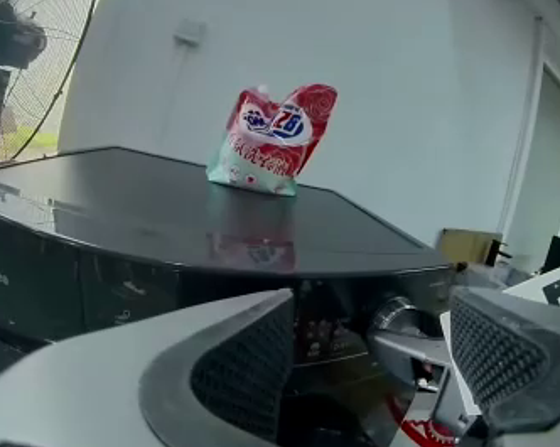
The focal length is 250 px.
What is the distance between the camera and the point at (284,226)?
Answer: Looking through the camera, the point at (284,226) is about 33.3 cm away.
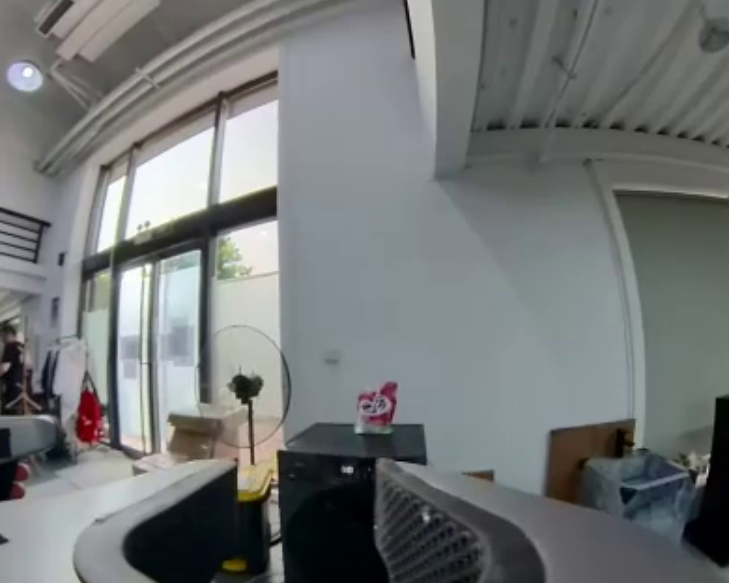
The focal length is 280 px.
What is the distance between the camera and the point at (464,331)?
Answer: Looking through the camera, the point at (464,331) is about 171.5 cm away.
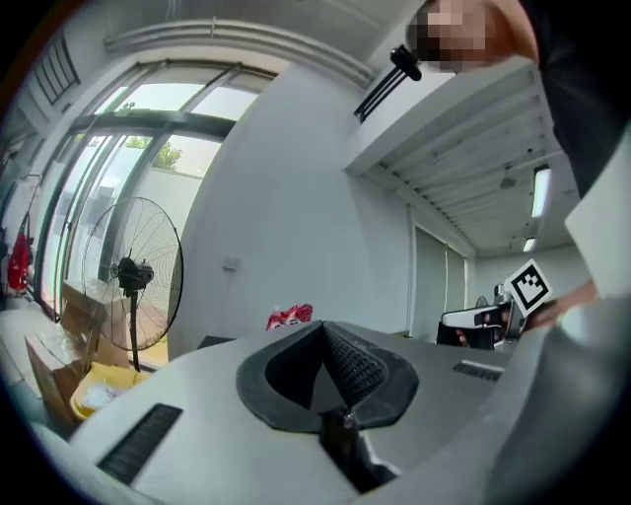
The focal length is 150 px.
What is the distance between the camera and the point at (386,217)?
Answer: Looking through the camera, the point at (386,217) is about 164.8 cm away.
